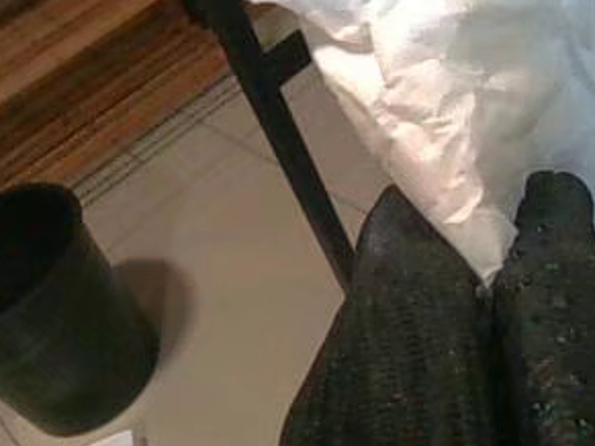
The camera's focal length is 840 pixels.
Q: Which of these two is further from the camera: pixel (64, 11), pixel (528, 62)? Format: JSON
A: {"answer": "pixel (64, 11)"}
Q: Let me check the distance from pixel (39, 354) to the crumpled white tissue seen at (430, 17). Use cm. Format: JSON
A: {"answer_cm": 99.3}
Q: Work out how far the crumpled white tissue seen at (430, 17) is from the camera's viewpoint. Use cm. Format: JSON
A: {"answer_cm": 7.8}
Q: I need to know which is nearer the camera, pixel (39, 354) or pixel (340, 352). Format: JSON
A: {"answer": "pixel (340, 352)"}
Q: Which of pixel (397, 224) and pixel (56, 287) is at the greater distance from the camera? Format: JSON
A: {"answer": "pixel (56, 287)"}
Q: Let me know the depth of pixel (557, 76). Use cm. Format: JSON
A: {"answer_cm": 8.3}
